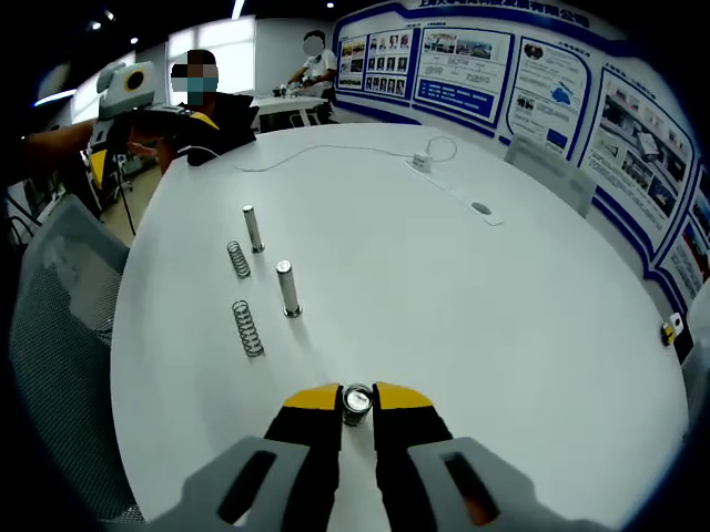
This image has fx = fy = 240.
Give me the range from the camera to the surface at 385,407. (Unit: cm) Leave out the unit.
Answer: 8.0
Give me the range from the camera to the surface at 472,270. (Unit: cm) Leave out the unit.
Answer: 26.2
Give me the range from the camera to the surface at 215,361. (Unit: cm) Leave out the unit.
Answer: 15.9
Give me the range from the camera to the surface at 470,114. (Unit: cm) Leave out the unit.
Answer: 172.5
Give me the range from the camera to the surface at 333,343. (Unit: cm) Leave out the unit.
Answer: 18.7
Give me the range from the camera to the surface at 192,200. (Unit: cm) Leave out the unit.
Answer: 33.6
